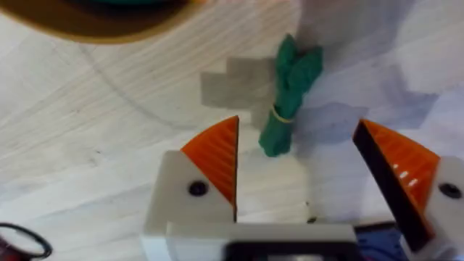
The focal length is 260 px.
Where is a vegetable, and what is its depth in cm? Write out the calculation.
Pixel: (288, 98)
Opposite edges: (272, 156), (302, 51)
Span in the image = sqrt((302 - 272)**2 + (156 - 51)**2) = 109 px
True span ~ 8.7 cm
Distance = focal length * true span / span in the image = 260 * 8.7 / 109 = 20.8 cm
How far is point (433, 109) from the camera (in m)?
0.205
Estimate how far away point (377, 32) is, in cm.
18.4
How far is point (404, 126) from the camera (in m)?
0.216
